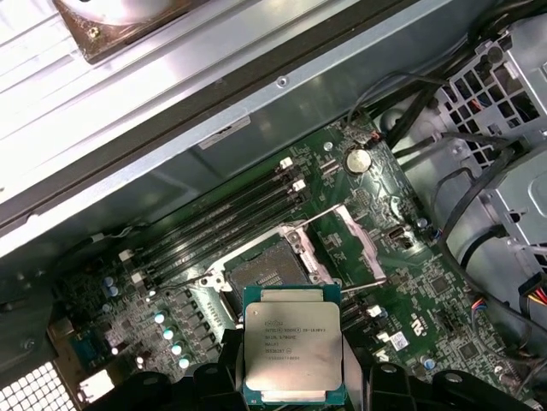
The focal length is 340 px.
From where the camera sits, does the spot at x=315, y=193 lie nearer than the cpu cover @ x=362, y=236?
No.
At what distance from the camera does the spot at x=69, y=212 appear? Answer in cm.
~13.6 centimetres.
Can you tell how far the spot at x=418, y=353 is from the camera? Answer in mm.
~276 millimetres.
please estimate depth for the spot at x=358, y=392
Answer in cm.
~11.0 centimetres.
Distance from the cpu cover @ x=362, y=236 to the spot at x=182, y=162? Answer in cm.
~12.9 centimetres.
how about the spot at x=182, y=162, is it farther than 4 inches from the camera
Yes.
